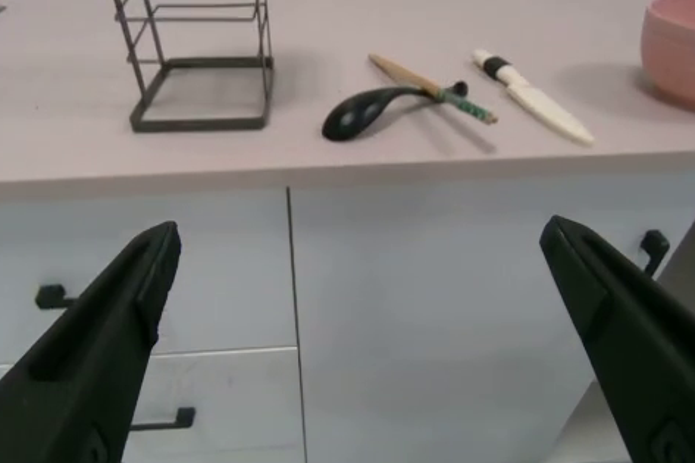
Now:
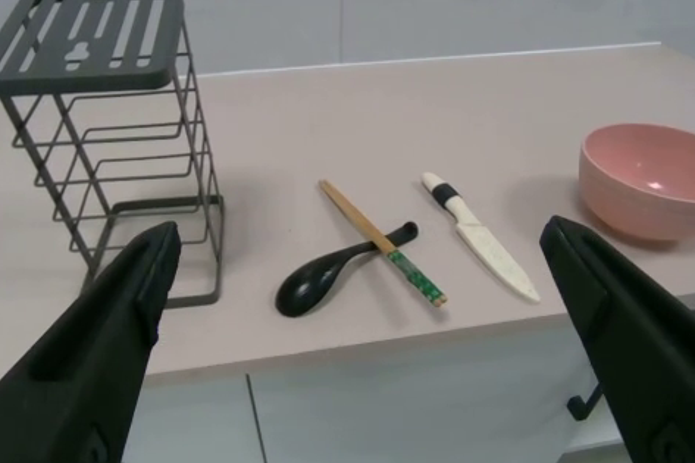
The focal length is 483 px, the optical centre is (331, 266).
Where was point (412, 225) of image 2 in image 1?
[461, 84]
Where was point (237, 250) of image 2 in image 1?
[284, 99]
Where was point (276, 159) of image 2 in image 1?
[327, 42]
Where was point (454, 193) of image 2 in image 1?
[505, 63]
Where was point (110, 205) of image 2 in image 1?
[165, 57]
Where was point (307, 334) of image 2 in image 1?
[351, 154]
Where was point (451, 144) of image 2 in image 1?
[504, 39]
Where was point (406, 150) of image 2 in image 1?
[457, 41]
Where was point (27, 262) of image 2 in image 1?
[82, 98]
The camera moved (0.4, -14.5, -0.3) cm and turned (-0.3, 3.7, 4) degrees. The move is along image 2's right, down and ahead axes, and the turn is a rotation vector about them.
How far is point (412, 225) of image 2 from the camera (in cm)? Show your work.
Same point in image 1: (461, 84)
Lens distortion: small
Without the rotation = (461, 84) rotated by (0.3, -3.7, -4) degrees = (415, 76)
Shift in y = 76 − 225 = -149 px
Pixels from centre = 76 − 266 = -190 px
Depth = (focal length × move down − pixels from centre × move ahead) ÷ shift = (483 × (-14.5) − (-190) × (-0.3)) ÷ (-149) = (-7003.5 − 57) ÷ (-149) = -7060.5 ÷ (-149) = 47.4 cm
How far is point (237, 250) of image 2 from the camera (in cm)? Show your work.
Same point in image 1: (284, 99)
Lens distortion: small
Without the rotation = (284, 99) rotated by (0.3, -3.7, -4) degrees = (240, 99)
Shift in y = 99 − 250 = -151 px
Pixels from centre = 99 − 266 = -167 px
Depth = (focal length × move down − pixels from centre × move ahead) ÷ shift = (483 × (-14.5) − (-167) × (-0.3)) ÷ (-151) = (-7003.5 − 50.1) ÷ (-151) = -7053.6 ÷ (-151) = 46.7 cm
